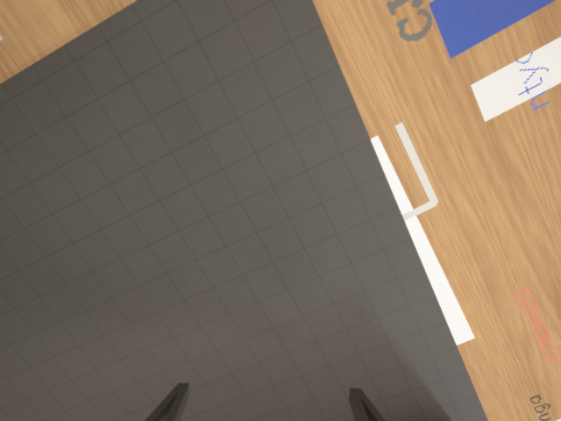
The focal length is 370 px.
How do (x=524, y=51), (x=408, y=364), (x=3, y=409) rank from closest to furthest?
1. (x=524, y=51)
2. (x=408, y=364)
3. (x=3, y=409)

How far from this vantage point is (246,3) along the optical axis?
15.6 cm

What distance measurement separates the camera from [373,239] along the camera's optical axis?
0.19 m

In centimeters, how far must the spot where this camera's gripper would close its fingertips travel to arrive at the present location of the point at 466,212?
12.5

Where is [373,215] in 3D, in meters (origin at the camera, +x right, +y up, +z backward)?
(0.046, -0.002, -0.183)

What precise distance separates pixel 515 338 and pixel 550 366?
2.8cm

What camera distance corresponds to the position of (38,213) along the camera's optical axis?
19.0 centimetres

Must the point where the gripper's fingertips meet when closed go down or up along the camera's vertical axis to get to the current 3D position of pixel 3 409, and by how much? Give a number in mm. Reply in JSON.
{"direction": "down", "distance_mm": 45}

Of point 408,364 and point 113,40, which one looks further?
point 408,364

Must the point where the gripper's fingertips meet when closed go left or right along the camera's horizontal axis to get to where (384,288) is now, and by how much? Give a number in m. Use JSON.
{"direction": "right", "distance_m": 0.059}

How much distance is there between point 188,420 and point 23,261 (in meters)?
0.13

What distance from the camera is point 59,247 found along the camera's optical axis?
19.5 centimetres

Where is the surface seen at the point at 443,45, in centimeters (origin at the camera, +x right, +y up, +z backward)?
(7.0, 7.1, -15.9)

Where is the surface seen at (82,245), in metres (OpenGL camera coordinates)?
(-0.103, -0.018, -0.194)

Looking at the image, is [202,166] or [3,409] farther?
[3,409]

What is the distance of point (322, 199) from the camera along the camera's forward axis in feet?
0.60

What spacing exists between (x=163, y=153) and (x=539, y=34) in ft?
0.57

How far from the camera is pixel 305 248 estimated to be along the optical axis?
190 mm

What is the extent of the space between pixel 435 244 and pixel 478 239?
0.83 inches

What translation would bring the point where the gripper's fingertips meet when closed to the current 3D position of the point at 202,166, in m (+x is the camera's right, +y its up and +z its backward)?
(-0.033, 0.100, -0.017)

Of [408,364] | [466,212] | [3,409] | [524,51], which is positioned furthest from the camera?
[3,409]

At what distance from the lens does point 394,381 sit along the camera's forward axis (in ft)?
0.70

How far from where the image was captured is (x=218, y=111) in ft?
0.56

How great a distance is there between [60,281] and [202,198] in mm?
94

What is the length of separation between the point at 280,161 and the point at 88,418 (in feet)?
0.66

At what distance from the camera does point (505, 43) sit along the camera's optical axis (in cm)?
15.8
